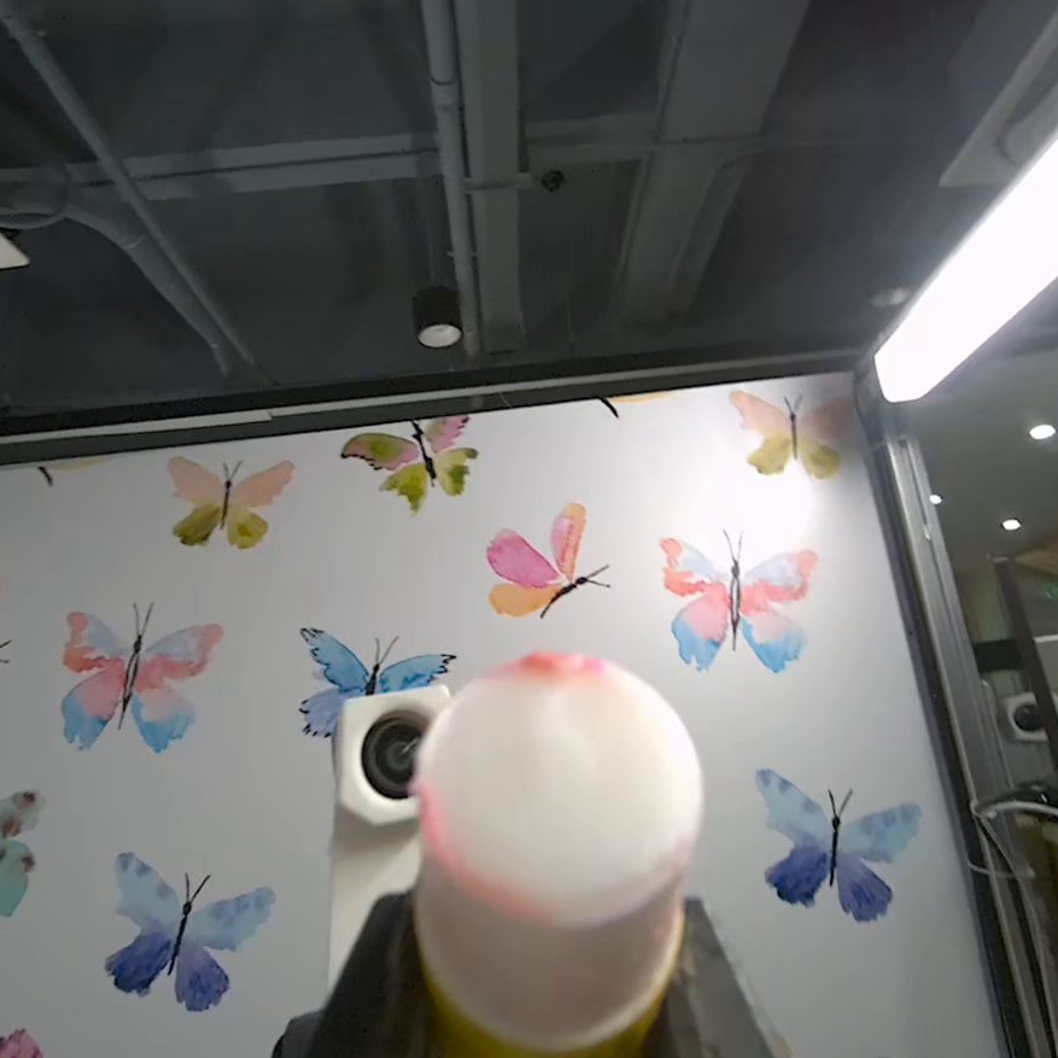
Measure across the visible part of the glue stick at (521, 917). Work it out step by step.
True size ~ 2.2 cm
Edges: (414, 915), (680, 920)
Size in pixels = sqrt((680 - 414)**2 + (920 - 915)**2) = 266 px
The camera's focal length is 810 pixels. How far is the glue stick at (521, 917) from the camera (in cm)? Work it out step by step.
Depth = focal length * true size / size in pixels = 810 * 2.2 / 266 = 6.7 cm
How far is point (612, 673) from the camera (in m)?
0.069
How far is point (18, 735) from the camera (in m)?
0.697
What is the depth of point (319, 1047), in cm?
6.8
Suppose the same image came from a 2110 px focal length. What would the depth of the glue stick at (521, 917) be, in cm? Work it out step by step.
Depth = focal length * true size / size in pixels = 2110 * 2.2 / 266 = 17.5 cm
